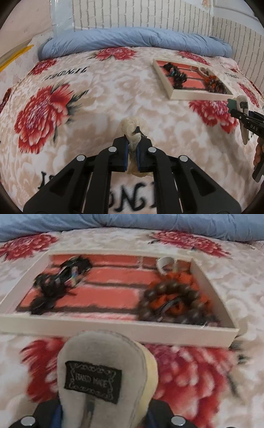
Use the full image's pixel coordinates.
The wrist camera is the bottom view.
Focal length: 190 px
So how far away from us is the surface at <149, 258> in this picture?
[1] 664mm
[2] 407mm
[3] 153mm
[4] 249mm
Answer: [2]
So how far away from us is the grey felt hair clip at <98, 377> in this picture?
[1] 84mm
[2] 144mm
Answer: [1]
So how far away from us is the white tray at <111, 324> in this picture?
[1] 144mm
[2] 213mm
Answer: [2]
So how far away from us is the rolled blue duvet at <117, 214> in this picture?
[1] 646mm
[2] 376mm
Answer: [1]
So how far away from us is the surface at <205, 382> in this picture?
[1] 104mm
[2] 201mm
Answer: [2]
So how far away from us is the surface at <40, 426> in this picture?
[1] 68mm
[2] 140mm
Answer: [1]
